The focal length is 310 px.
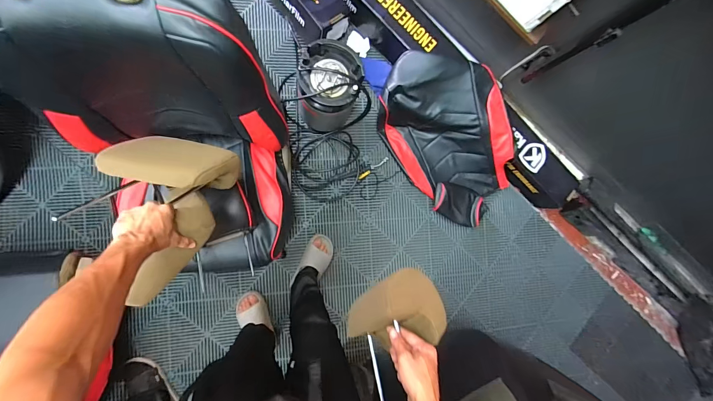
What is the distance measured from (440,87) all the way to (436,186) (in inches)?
17.12

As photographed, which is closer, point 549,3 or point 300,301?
point 549,3

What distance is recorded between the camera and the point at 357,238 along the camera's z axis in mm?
1398

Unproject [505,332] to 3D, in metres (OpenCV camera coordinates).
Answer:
(0.739, 0.655, 1.537)

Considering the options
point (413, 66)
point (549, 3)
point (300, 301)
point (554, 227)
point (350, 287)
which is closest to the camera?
point (549, 3)

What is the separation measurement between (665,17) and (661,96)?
0.838 ft

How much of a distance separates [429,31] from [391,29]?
16.3cm

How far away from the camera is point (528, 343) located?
1.53 meters

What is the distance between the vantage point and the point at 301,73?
100.6 cm

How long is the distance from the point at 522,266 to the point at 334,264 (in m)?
0.94

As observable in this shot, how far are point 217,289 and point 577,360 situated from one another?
177.8 cm

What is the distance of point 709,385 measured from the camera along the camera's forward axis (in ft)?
5.81

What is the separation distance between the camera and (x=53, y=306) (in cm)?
32.3

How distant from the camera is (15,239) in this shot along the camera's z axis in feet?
3.87

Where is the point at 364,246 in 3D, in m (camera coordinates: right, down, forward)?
(0.038, 0.208, 1.400)

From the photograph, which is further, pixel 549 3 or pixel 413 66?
pixel 413 66

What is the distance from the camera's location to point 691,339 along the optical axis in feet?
5.73

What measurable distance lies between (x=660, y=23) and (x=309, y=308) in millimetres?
1558

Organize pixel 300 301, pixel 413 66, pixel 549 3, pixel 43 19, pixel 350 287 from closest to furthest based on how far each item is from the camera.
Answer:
pixel 43 19 < pixel 549 3 < pixel 300 301 < pixel 413 66 < pixel 350 287

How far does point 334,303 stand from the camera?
1.39 m

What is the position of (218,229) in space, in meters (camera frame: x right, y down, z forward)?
(-0.426, 0.091, 0.955)

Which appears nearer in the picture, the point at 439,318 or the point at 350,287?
the point at 439,318

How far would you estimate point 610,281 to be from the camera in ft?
5.53
